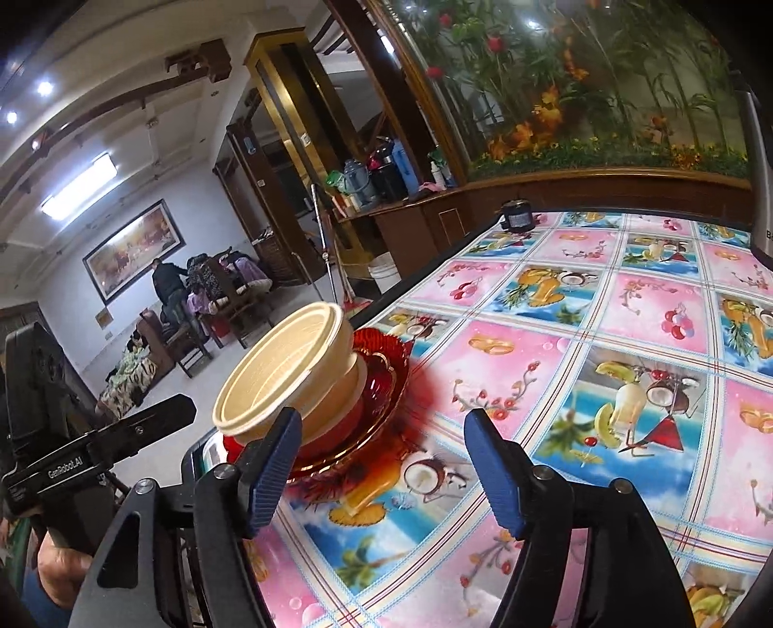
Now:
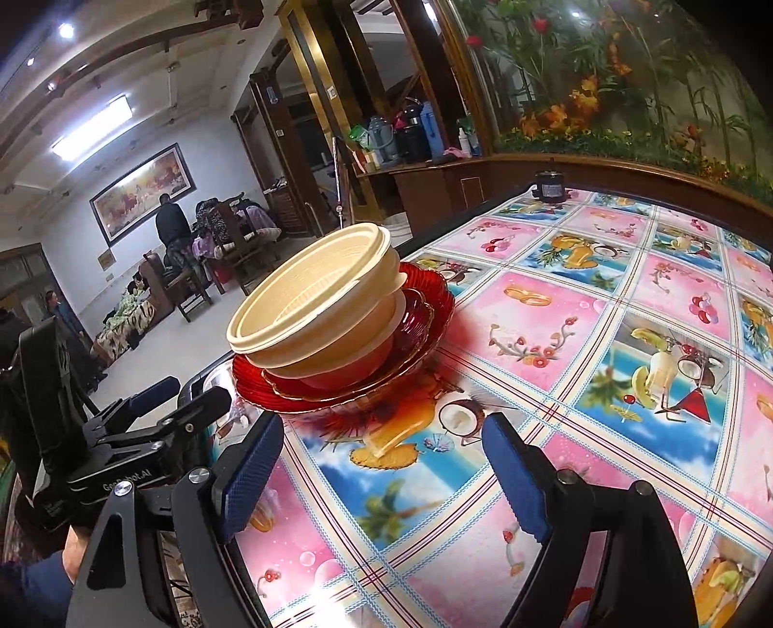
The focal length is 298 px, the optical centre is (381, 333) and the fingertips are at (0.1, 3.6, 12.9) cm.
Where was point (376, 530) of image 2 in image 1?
[351, 579]
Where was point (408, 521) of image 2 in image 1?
[378, 570]
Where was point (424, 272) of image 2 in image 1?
[387, 336]
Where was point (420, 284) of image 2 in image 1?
[384, 349]
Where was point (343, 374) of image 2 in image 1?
[319, 443]
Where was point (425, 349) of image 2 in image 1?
[387, 415]
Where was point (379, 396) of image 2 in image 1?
[352, 459]
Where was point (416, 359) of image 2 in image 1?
[377, 428]
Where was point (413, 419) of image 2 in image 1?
[382, 479]
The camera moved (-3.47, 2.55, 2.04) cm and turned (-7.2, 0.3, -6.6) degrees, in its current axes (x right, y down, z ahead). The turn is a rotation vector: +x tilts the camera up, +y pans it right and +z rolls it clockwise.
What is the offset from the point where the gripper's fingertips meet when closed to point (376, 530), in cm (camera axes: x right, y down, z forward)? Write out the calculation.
In image 1: (351, 579)
Lens distortion: too large to triangulate
Depth by eye ≈ 14.3 cm
Right of the camera ≈ -0.3 cm
Down from the camera ≈ 11.3 cm
Offset = (right, down, depth) - fingertips = (-0.3, 11.3, 14.3) - (0.1, 3.6, 12.9) = (-0.4, 7.7, 1.4) cm
Would the fingertips close on that exact spot? no
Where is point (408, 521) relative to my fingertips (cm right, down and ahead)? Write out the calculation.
In image 1: (378, 570)
Lens distortion: too large to triangulate
Depth by eye ≈ 14.4 cm
Right of the camera ≈ 1.5 cm
Down from the camera ≈ 10.7 cm
Offset = (right, down, depth) - fingertips = (1.5, 10.7, 14.4) - (0.1, 3.6, 12.9) = (1.4, 7.1, 1.5) cm
Would the fingertips close on that exact spot? no
